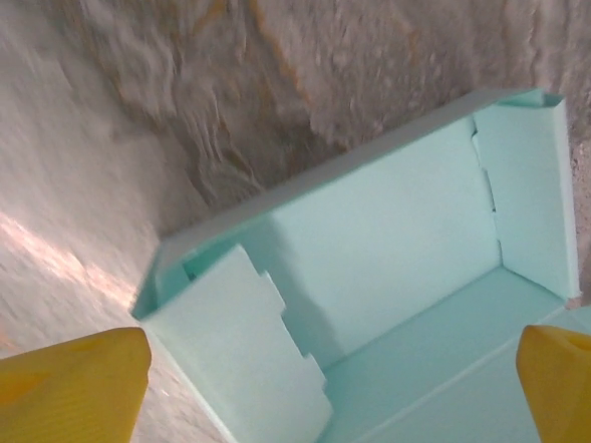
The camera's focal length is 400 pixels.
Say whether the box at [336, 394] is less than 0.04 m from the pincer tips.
No

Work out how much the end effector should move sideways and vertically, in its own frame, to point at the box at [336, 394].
0.003 m to the right and 0.089 m down

